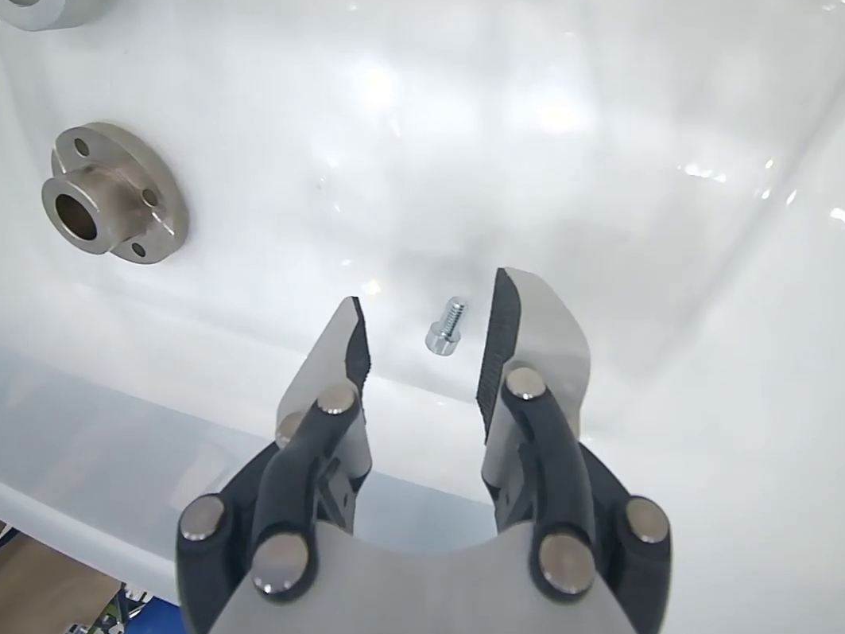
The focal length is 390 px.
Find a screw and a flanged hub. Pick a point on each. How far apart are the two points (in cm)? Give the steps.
Screw: at (447, 327), depth ≈ 16.2 cm
Flanged hub: at (114, 192), depth ≈ 13.9 cm
Difference in the image plane ≈ 13.4 cm
Depth difference = 16.2 − 13.9 = 2.3 cm
Straight-line distance = √(difference in the image plane² + depth difference²) = √(13.4² + 2.3²) = 13.6 cm
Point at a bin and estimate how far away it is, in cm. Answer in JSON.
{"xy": [660, 62], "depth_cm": 9.8}
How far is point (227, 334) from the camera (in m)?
0.199
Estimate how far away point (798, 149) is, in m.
0.100
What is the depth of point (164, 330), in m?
0.207
